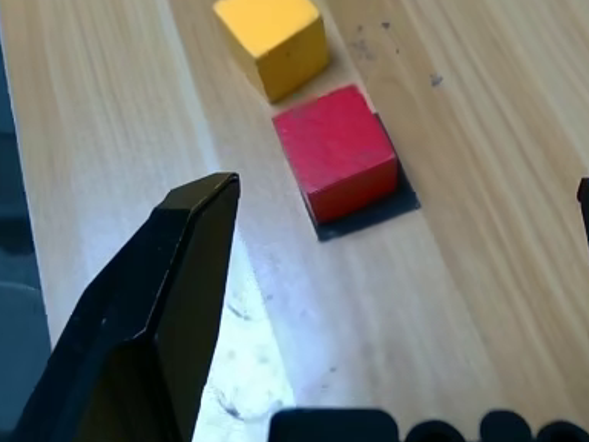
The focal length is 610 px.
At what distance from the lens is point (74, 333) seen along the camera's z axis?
8.4 cm

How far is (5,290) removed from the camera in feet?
3.54

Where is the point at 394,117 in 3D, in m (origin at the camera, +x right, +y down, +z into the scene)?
(0.051, -0.052, 0.298)

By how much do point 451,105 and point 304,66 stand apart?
7.7 centimetres

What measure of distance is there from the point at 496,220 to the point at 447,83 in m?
0.08

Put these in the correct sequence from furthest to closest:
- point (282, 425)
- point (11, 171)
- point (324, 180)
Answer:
point (11, 171), point (324, 180), point (282, 425)

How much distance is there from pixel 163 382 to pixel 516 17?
0.29 metres

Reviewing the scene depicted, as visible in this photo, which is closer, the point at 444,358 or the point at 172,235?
the point at 172,235

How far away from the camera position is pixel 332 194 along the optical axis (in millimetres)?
259

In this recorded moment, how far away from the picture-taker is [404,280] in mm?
269

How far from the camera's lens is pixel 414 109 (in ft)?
0.98

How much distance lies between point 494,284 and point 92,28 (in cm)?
25.4

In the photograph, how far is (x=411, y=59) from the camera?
309mm

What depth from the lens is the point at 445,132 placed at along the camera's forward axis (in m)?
0.29

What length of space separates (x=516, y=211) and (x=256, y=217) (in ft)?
0.40

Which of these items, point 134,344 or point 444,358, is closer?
point 134,344

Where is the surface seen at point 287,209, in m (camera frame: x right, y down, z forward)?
(-0.003, -0.006, 0.288)

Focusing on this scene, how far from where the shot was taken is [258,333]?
0.27 m

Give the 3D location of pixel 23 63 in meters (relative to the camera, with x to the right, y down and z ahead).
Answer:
(-0.146, -0.086, 0.337)

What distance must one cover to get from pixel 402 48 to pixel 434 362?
16.2 cm

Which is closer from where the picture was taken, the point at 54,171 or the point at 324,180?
the point at 324,180

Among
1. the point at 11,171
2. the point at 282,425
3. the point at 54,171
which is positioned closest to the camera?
the point at 282,425

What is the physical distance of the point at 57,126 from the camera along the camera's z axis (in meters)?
0.32
